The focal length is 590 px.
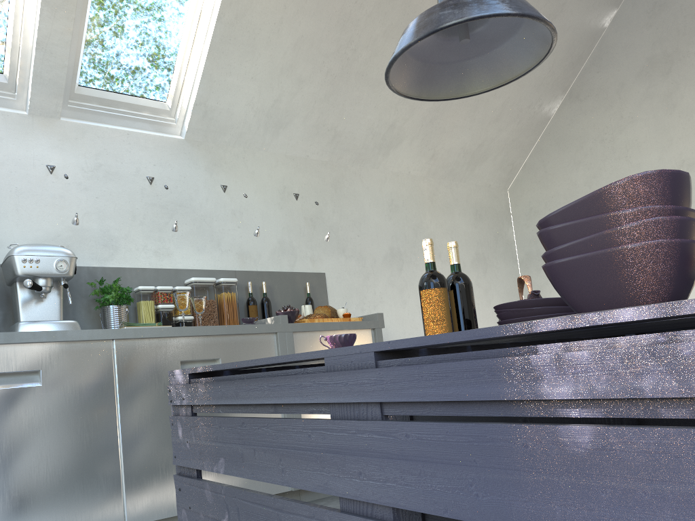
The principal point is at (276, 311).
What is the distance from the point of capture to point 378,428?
0.91m

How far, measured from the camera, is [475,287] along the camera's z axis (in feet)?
17.6

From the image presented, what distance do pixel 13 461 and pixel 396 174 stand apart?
3725 millimetres

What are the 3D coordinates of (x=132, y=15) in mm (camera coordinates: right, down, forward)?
(-814, -1733, 3475)

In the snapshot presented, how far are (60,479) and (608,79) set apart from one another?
206 inches

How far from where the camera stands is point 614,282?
0.88 meters

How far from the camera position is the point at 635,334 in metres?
1.37

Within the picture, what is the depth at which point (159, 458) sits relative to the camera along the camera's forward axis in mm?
2974

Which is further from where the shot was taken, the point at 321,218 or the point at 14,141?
the point at 321,218

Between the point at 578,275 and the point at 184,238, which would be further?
the point at 184,238

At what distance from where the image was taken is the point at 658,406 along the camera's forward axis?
0.59 metres

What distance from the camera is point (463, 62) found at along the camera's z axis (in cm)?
172

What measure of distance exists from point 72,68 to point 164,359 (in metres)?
1.79

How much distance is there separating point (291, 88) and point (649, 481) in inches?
152

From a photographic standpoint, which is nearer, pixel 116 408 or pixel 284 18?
pixel 116 408

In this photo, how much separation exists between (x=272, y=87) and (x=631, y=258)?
11.4ft

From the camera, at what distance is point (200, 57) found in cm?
371

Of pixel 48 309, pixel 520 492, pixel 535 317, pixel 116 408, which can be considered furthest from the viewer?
pixel 48 309

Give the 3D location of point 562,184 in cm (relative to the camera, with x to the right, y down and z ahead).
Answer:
(262, -115, 537)

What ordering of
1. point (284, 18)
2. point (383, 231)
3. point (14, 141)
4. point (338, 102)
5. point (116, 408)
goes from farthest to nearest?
point (383, 231)
point (338, 102)
point (284, 18)
point (14, 141)
point (116, 408)

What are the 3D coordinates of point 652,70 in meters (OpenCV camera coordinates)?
(3.03, -1.91, 4.72)

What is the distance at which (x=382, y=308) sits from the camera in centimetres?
470

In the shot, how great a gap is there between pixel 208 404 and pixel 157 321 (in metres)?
2.21
